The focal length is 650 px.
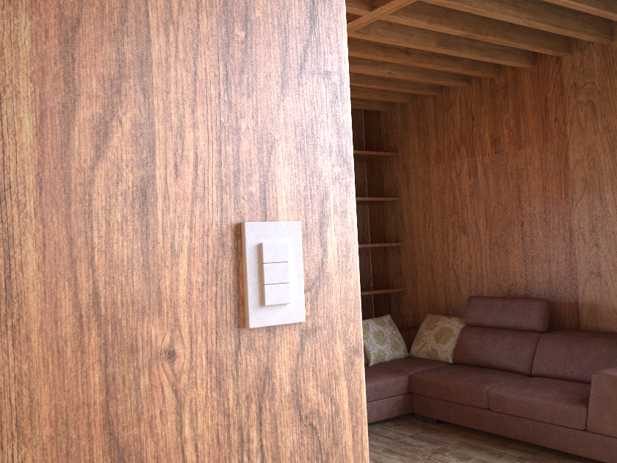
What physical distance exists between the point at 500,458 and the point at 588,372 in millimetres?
742

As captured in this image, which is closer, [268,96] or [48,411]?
[48,411]

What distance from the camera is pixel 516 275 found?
4545mm

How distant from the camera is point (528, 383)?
148 inches

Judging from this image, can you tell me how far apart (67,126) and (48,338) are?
0.22m

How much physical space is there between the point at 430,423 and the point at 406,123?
8.00 feet

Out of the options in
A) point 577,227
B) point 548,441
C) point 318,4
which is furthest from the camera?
point 577,227

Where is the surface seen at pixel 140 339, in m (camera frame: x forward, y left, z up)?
(0.69, 0.18, -0.11)

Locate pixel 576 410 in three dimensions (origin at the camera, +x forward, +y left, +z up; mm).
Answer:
(3314, -1344, -895)

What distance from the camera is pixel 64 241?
654 millimetres

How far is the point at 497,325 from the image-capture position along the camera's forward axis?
4.38 m

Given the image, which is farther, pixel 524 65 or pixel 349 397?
pixel 524 65

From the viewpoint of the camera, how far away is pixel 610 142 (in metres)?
3.96

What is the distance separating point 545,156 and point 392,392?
72.5 inches

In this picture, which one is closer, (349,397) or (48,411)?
(48,411)

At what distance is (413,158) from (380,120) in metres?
0.54

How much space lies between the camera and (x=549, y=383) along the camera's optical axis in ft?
12.3

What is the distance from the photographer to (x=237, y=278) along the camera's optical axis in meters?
0.76

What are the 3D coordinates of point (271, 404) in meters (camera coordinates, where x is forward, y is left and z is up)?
(0.78, 0.04, -0.21)

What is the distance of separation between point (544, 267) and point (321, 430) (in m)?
3.86

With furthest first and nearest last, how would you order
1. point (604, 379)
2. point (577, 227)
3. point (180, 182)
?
point (577, 227) → point (604, 379) → point (180, 182)

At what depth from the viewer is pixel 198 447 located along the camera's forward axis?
28.6 inches

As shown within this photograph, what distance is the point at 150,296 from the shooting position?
70 cm
